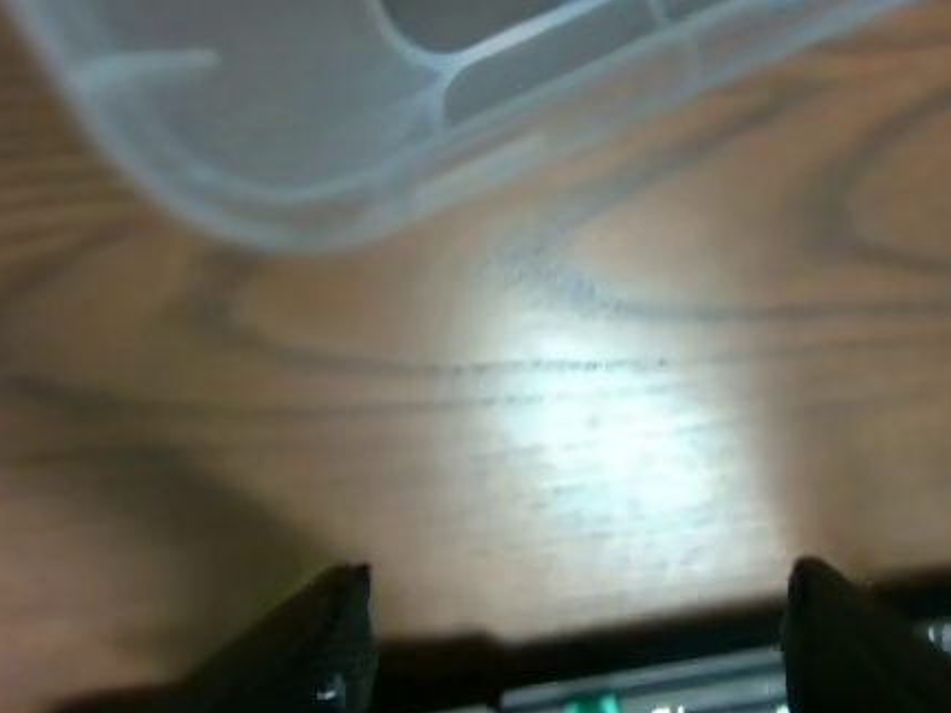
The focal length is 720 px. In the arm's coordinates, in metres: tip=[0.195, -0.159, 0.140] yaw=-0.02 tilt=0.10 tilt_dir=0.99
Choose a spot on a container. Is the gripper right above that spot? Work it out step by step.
Container: at (315, 89)
Where the gripper would land: (536, 277)
Gap right in the picture ≈ -0.066 m
Gap up in the picture ≈ 0.060 m
Picture right, in the arm's axes = (cos(yaw), sin(yaw)) = (cos(-0.02), sin(-0.02)) = (1.000, -0.020)
Picture up, in the arm's axes = (-sin(yaw), cos(yaw)) = (0.020, 1.000)
Move = gap right × picture right + gap up × picture up = -0.066 × (1.000, -0.020) + 0.060 × (0.020, 1.000) = (-0.065, 0.061) m
Goal = tip + move = (0.195, -0.159) + (-0.065, 0.061) = (0.130, -0.098) m
Distance to move = √((-0.065)² + 0.061²) = 0.089 m
Lined up (within 0.02 m)? 0.089 ≥ 0.02, so no
